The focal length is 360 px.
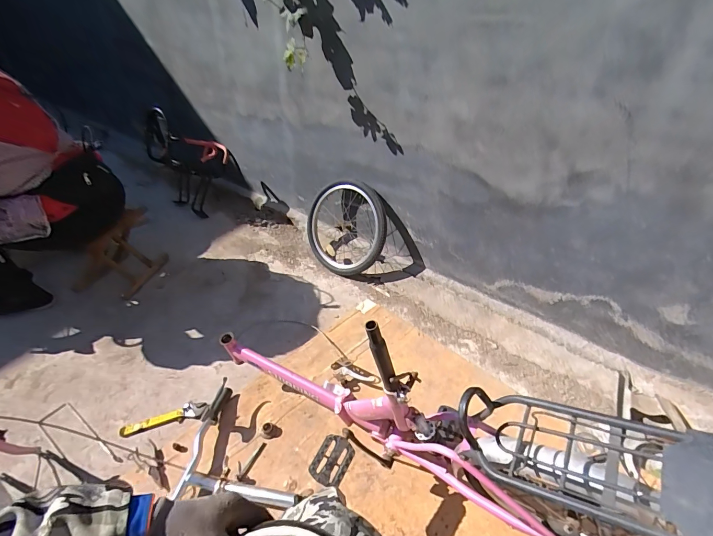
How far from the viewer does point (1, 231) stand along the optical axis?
1.152 meters

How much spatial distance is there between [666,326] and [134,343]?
5.699 ft

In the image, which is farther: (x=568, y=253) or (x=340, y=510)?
(x=568, y=253)

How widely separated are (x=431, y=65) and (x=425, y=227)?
57.3cm

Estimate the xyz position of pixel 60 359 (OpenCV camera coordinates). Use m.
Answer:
(-1.015, 0.315, 1.240)

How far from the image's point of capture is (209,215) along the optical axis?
1.962m

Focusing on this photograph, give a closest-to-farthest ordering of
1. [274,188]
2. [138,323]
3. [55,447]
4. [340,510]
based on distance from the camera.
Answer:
[340,510], [55,447], [138,323], [274,188]

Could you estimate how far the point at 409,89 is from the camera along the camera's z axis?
121.5 cm

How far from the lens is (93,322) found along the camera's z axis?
142.5 cm

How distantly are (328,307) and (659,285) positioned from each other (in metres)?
1.075

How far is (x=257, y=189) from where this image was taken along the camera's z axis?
1960 millimetres

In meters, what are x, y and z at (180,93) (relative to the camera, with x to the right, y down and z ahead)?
(-0.898, -0.888, 1.843)

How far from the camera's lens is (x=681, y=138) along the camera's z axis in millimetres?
852

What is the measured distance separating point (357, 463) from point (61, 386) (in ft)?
3.232

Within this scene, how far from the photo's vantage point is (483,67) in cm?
104.2

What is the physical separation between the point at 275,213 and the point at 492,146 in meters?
1.189

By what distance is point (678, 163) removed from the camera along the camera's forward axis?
87.8 centimetres

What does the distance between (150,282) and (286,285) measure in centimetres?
56.1

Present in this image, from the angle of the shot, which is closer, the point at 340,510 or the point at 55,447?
the point at 340,510

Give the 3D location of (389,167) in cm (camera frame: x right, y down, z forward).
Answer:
(13.1, -39.6, 142.2)

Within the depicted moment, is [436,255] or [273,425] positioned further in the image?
[436,255]

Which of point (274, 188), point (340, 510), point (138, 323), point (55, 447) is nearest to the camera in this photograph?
point (340, 510)

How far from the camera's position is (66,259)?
1.505 m
